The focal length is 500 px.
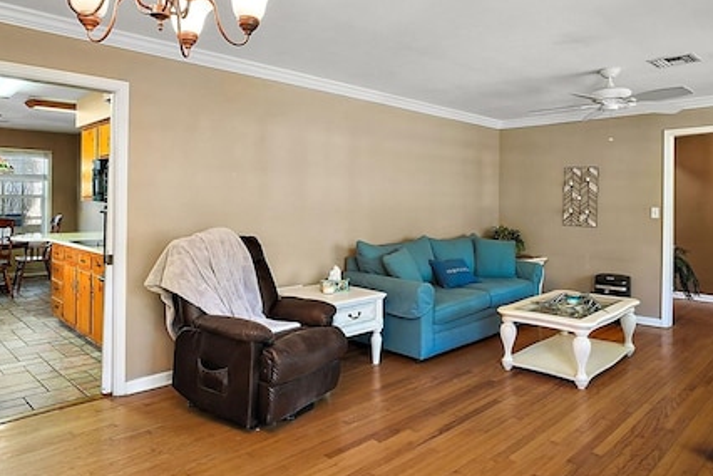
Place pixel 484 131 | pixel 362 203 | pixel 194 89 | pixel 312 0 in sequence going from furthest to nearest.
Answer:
pixel 484 131 > pixel 362 203 > pixel 194 89 > pixel 312 0

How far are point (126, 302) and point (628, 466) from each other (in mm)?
3240

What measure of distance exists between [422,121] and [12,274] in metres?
6.84

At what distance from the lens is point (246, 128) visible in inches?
163

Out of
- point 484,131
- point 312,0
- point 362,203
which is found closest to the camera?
point 312,0

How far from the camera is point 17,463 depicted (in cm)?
278

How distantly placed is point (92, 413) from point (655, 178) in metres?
5.81

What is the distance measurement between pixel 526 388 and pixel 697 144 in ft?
17.3

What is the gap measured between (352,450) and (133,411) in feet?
4.95

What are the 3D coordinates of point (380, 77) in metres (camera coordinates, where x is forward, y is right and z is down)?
(4.56, 0.23, -1.49)

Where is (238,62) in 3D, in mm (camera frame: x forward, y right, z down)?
(3995, -949, -1417)

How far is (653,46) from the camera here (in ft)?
11.3

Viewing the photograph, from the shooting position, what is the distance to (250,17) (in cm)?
177

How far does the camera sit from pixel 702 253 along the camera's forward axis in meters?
6.98

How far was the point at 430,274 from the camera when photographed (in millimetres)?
5195

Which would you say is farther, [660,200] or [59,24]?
[660,200]

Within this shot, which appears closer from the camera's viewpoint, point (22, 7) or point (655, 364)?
point (22, 7)

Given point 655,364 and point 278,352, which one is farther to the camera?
point 655,364

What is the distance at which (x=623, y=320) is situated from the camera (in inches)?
178

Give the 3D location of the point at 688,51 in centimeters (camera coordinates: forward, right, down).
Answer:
(356, 248, -139)

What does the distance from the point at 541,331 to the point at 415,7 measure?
387 centimetres

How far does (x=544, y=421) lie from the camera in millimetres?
3233

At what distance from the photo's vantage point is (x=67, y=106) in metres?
6.35
